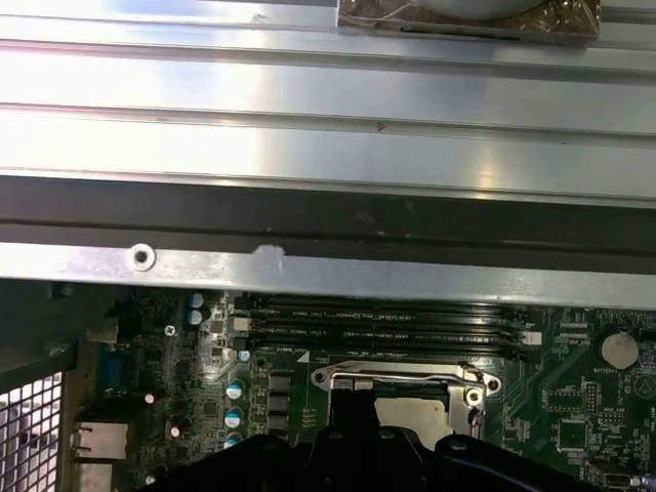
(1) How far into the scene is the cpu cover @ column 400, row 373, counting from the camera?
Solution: I'd estimate 21.7 centimetres.
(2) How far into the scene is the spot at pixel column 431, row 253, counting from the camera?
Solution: I'd say 7.3 centimetres.
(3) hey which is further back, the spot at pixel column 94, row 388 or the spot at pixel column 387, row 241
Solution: I'd go with the spot at pixel column 94, row 388.
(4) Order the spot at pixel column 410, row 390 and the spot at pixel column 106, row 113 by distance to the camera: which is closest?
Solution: Should be the spot at pixel column 410, row 390.
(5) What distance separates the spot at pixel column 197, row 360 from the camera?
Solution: Roughly 21.9 centimetres from the viewpoint.
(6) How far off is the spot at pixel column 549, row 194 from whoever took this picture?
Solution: The spot at pixel column 549, row 194 sits about 25.1 centimetres away.
